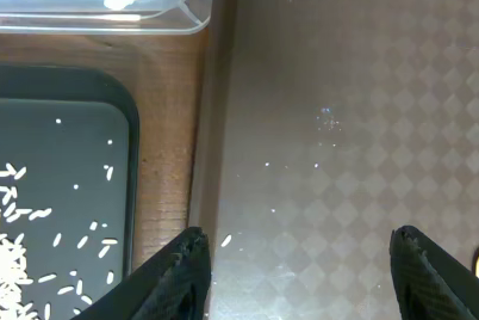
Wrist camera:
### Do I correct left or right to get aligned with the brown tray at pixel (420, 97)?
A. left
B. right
B

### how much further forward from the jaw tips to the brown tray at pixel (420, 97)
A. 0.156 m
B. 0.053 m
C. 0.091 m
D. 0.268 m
A

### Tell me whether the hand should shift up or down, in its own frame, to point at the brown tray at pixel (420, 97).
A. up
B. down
B

